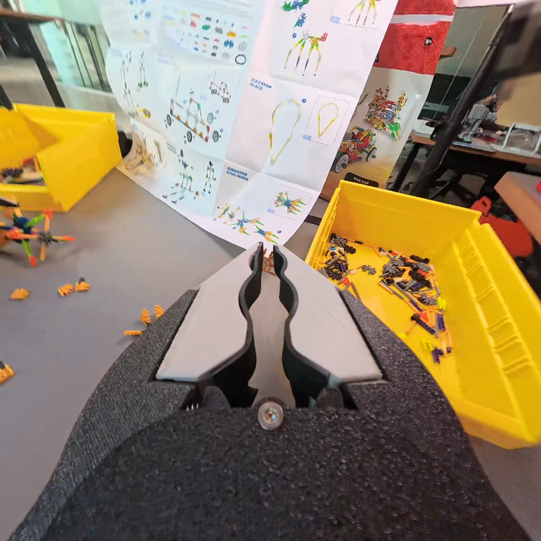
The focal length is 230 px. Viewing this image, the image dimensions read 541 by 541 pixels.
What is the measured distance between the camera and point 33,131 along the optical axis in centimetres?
54.3

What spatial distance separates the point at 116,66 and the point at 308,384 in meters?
0.700

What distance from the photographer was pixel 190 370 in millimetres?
65

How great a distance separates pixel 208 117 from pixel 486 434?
1.776ft

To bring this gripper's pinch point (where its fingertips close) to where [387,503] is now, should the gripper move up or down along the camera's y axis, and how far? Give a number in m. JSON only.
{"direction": "down", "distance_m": 0.056}

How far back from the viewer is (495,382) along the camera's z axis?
213 mm

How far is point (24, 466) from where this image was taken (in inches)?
6.98

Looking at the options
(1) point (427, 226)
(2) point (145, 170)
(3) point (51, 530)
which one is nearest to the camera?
(3) point (51, 530)

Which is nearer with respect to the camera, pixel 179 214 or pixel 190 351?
pixel 190 351

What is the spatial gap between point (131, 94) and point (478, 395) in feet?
2.445

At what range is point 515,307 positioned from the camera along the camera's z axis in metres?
0.226

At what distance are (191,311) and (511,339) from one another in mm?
293

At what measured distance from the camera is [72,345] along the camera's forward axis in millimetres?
247

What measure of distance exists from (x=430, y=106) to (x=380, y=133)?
3.840 metres

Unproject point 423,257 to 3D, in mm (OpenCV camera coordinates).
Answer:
(269, -22, 400)

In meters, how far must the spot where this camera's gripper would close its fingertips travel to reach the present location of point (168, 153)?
0.473

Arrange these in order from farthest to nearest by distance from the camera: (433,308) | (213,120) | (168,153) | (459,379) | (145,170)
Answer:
(145,170) > (168,153) > (213,120) > (433,308) > (459,379)

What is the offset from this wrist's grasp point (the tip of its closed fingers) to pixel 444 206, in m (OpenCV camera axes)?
(0.265, -0.083, 0.194)

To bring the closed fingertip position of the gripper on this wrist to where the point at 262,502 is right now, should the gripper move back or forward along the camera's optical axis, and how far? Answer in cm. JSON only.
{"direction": "back", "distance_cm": 11.3}

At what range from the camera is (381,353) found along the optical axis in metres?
0.071

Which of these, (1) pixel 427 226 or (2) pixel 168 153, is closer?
(1) pixel 427 226

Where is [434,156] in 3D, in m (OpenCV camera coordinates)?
(0.338, -0.236, 0.469)

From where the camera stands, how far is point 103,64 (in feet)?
13.868

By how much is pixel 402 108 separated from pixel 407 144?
162.36 inches

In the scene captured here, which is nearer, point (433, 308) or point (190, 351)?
point (190, 351)

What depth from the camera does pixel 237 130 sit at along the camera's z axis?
39.2cm

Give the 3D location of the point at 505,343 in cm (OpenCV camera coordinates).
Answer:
(22.7, 7.0, 22.0)
